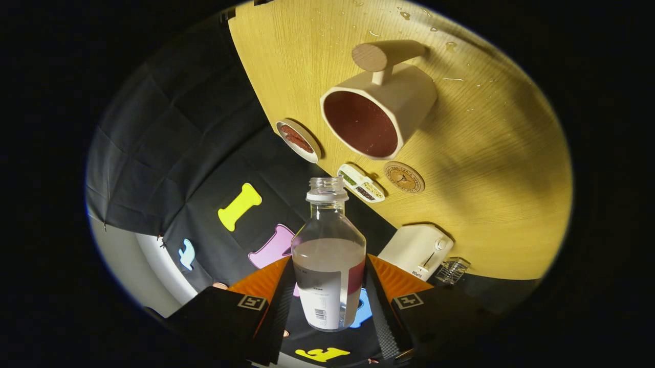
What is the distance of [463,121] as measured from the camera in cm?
12.4

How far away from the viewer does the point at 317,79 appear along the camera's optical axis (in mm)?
245

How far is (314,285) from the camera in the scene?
0.341 ft

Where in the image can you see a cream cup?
[376, 110]

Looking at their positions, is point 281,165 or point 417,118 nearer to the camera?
point 417,118

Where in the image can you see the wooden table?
[486,179]

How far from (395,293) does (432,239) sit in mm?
338

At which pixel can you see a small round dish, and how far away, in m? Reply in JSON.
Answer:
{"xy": [298, 140], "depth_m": 0.538}

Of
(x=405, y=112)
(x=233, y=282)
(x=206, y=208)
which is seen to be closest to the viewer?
(x=405, y=112)

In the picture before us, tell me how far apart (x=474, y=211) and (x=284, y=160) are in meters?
0.831

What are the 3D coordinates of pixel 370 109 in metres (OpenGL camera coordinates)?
(0.040, 0.099, -0.156)

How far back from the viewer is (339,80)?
218mm

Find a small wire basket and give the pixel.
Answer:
[452,270]

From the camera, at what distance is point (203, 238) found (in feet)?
2.507

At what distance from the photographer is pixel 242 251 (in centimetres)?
72.4

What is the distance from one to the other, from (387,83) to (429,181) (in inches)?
9.42

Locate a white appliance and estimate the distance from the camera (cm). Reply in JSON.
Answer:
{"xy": [417, 250], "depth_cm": 33.6}

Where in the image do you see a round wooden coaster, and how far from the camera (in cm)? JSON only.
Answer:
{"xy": [404, 177], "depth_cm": 31.7}

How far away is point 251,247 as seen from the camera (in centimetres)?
72.5

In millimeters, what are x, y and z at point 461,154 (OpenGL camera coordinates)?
(166, 53, -165)

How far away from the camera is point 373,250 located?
2.197ft

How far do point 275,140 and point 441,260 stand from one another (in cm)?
98.9

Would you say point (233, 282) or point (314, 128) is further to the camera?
point (233, 282)
